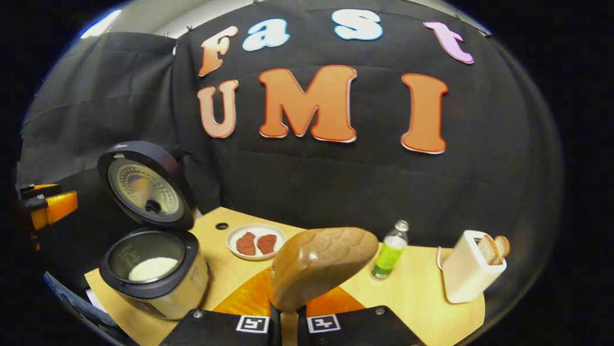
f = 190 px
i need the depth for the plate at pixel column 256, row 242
57.3 centimetres

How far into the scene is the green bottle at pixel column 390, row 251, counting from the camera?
39.5 centimetres

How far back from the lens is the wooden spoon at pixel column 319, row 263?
6.0 centimetres

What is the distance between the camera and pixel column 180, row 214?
29.0 centimetres

